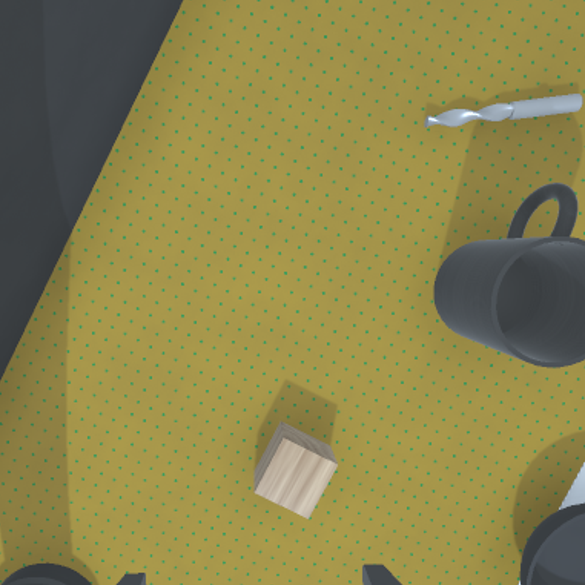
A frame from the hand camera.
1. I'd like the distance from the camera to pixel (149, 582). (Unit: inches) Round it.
Somewhere near 16 inches.
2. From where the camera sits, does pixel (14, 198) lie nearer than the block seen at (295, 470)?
Yes
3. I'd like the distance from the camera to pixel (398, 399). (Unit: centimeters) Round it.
The camera is 41 centimeters from pixel (398, 399).
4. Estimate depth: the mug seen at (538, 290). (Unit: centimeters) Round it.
Around 40 centimeters.
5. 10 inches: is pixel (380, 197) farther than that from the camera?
Yes
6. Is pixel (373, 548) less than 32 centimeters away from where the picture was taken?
No
